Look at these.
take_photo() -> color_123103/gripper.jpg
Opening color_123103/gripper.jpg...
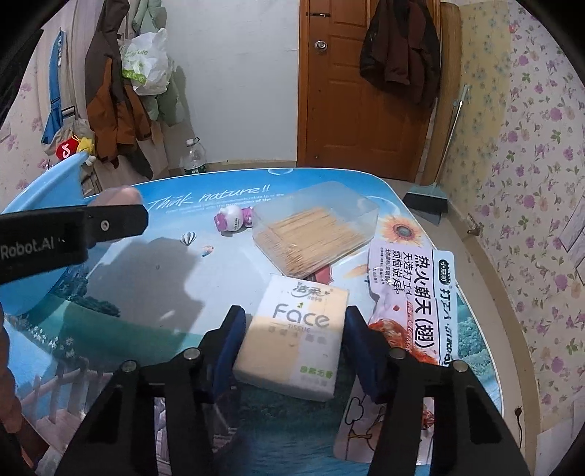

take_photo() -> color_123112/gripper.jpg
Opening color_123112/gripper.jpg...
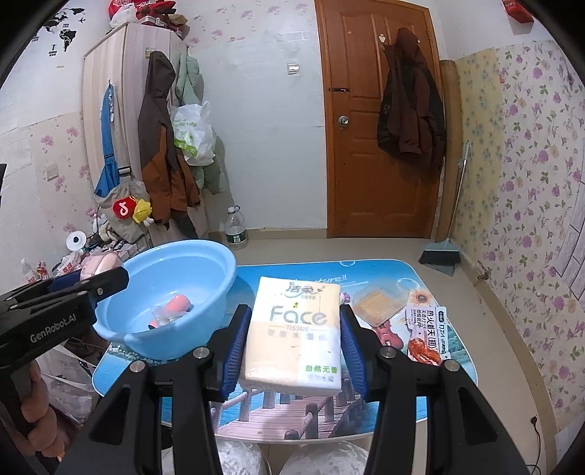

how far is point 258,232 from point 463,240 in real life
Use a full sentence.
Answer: The distance of point 463,240 from point 258,232 is about 160.1 centimetres.
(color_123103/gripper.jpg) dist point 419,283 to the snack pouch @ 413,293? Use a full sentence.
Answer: The estimated distance from the snack pouch @ 413,293 to point 419,283 is 1.3 centimetres.
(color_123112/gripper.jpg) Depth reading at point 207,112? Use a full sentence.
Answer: Point 207,112 has a depth from the camera of 104.3 centimetres.
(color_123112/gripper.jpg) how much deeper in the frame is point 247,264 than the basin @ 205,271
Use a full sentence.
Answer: The camera's distance to point 247,264 is greater than its distance to the basin @ 205,271 by 114.2 centimetres.
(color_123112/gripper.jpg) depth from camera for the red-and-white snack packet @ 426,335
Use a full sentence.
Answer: From where the picture was taken, the red-and-white snack packet @ 426,335 is about 27.7 centimetres away.
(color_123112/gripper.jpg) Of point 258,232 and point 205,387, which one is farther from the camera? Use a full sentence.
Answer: Between point 205,387 and point 258,232, the more distant from the lens is point 258,232.
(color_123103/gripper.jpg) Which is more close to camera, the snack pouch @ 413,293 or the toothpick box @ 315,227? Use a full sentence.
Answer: In the comparison between the snack pouch @ 413,293 and the toothpick box @ 315,227, the closer to the camera is the snack pouch.
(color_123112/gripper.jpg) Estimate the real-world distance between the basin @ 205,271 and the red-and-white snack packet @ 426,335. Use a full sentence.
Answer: Measured point to point, the basin @ 205,271 and the red-and-white snack packet @ 426,335 are 39.2 centimetres apart.
